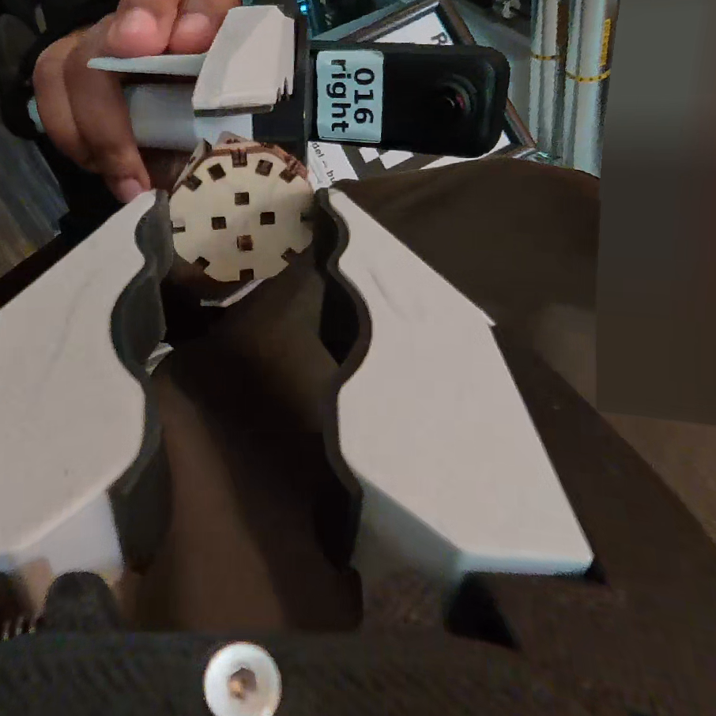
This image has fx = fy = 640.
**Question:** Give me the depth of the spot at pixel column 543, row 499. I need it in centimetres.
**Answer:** 7.7 cm

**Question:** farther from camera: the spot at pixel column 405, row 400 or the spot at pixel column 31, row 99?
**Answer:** The spot at pixel column 31, row 99

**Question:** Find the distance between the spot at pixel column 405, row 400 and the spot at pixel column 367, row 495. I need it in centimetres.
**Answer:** 1.5 cm

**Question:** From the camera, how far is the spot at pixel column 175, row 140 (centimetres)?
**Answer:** 22.3 cm

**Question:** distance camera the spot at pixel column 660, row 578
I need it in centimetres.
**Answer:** 7.2 cm

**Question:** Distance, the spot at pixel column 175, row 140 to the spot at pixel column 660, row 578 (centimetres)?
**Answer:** 20.7 cm

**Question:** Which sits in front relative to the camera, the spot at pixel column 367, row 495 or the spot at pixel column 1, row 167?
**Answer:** The spot at pixel column 367, row 495

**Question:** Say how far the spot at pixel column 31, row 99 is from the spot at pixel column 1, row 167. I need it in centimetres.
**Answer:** 243.2 cm

